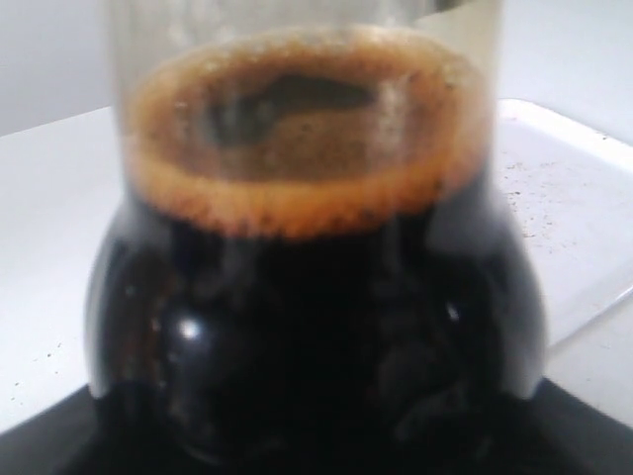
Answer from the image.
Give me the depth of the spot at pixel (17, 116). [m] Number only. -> 0.463
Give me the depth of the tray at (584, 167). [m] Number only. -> 0.351
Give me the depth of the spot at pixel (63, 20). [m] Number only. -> 0.441
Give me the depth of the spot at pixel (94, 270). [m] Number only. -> 0.317
